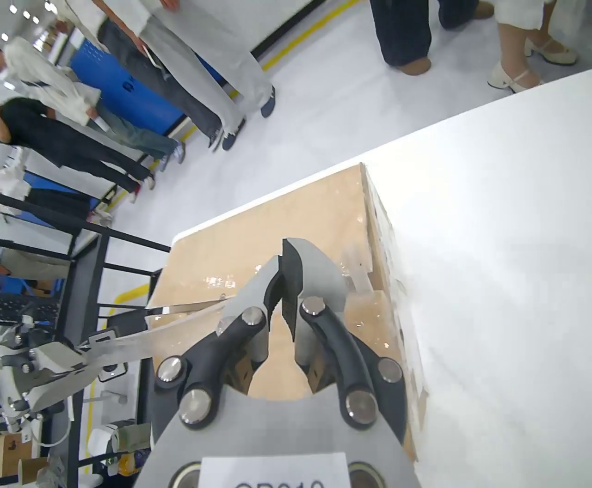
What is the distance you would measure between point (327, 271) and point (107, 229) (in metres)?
0.82

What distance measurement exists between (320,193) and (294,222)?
1.63 inches

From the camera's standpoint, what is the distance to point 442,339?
27.6cm

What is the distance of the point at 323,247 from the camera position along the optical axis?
0.20 m

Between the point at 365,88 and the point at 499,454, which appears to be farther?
the point at 365,88

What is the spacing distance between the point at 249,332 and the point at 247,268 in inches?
6.83

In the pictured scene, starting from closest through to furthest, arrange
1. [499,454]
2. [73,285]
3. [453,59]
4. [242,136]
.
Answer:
1. [499,454]
2. [73,285]
3. [453,59]
4. [242,136]

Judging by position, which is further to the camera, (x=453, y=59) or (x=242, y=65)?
(x=242, y=65)

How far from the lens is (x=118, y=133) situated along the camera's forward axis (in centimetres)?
196.8

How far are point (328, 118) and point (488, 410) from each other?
4.842ft

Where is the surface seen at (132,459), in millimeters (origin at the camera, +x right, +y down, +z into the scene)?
(-402, 548, 525)

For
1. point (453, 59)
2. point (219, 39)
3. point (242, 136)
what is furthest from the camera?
point (242, 136)

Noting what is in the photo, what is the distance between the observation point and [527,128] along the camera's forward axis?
0.904ft

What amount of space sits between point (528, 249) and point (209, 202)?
1.81m

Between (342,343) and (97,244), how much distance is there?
903 millimetres

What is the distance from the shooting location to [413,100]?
3.441ft

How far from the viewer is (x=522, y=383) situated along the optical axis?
22.1 cm

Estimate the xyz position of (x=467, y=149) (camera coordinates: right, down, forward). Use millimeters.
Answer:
(265, -140, 318)

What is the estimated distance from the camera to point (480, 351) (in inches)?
9.90

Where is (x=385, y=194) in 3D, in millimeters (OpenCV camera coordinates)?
(159, -80, 371)

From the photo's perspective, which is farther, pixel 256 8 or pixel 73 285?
pixel 256 8

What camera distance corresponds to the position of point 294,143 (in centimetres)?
145.2

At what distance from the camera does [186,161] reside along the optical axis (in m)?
2.31
